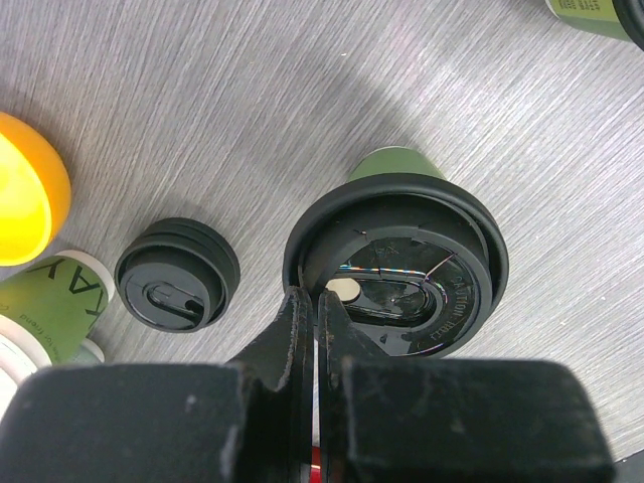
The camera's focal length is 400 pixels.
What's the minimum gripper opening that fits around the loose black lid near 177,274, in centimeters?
9.1 cm
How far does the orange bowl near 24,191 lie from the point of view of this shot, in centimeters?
29.0 cm
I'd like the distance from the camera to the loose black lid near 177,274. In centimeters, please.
28.2 cm
